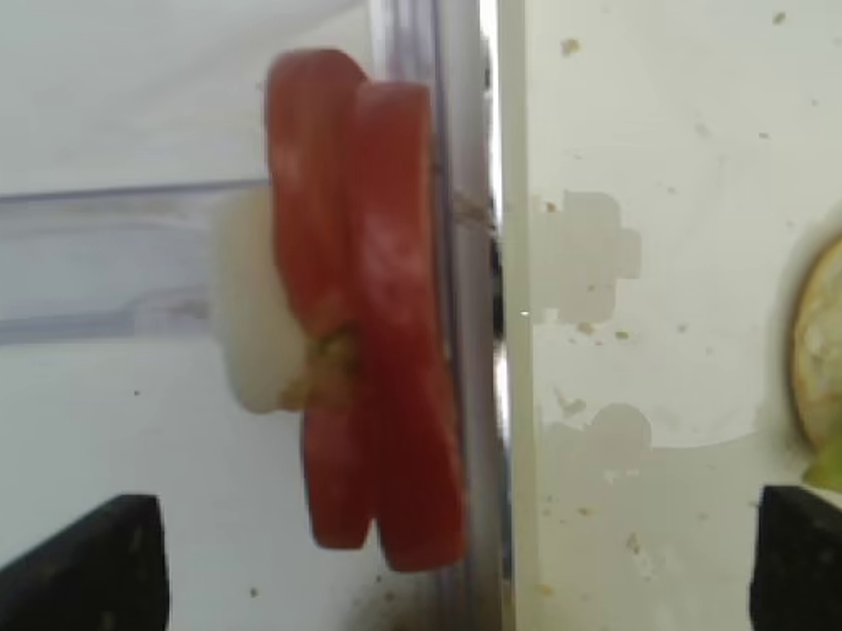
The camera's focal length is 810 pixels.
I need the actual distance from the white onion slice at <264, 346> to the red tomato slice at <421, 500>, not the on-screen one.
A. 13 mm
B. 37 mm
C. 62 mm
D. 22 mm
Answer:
B.
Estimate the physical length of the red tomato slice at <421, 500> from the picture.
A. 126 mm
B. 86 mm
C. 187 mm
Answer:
B.
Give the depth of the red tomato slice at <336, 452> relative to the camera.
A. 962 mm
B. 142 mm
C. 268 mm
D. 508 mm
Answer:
B.
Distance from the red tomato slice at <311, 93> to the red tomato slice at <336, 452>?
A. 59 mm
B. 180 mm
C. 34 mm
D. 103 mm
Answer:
A.
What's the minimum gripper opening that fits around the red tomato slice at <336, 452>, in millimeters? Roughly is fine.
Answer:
12 mm
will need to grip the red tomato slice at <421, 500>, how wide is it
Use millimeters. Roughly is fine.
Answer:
13 mm
